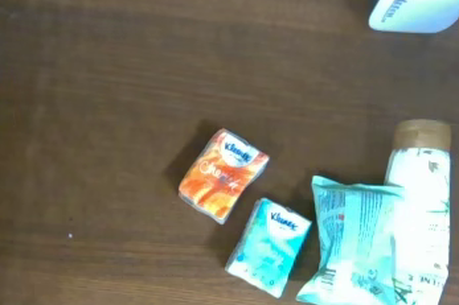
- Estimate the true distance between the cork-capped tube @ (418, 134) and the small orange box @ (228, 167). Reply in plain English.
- I get 17.6 centimetres.
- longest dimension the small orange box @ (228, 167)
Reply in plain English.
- About 7.8 centimetres, I think.
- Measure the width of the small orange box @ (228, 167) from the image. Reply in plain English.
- Probably around 5.0 centimetres.
